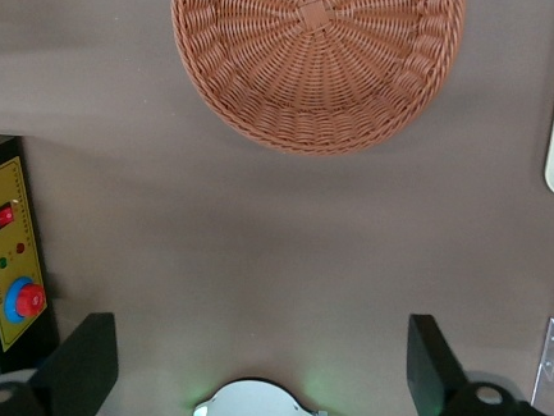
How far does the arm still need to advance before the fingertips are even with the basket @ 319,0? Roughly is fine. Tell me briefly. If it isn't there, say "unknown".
The basket @ 319,0 lies ahead of the gripper tips, along the gripper axis, by 0.40m.
